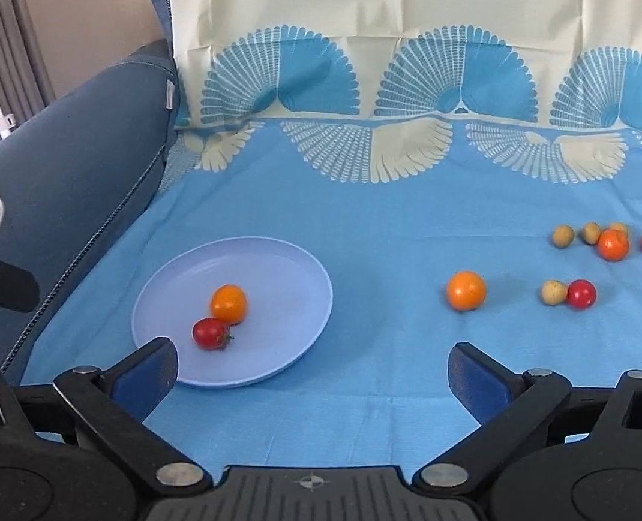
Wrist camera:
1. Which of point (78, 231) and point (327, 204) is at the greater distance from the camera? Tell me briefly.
Farther: point (327, 204)
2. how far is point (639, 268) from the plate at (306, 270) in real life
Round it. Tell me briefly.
About 37 cm, straight-line.
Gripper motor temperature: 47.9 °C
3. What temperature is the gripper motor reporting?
47.9 °C
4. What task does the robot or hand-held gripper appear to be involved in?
It seems to be sorting small tomatoes and other round fruits onto a plate.
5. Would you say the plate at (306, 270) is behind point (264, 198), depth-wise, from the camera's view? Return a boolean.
false
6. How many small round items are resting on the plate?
Two items
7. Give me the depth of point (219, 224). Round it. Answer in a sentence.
Its depth is about 54 cm.
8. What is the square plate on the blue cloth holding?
The plate is round, not square; it holds small tomato-like fruits.
